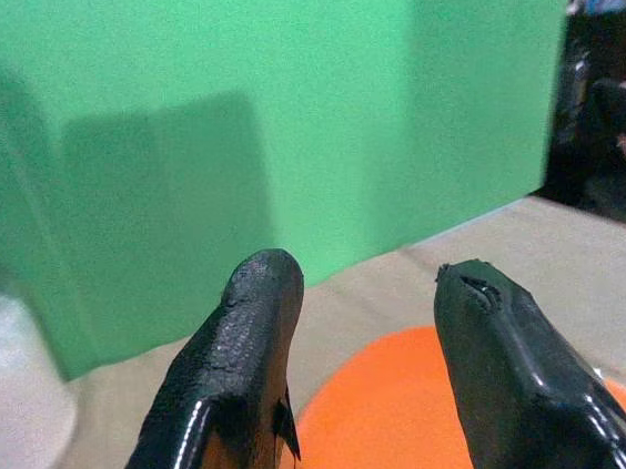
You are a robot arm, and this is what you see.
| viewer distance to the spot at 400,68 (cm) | 40.7 |
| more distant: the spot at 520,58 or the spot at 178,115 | spot at 520,58 |
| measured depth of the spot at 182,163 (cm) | 34.2 |
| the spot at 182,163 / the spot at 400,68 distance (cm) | 21.1 |
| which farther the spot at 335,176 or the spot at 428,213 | spot at 428,213 |
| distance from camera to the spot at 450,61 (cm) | 43.1 |
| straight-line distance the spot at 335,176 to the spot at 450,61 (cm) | 16.0 |
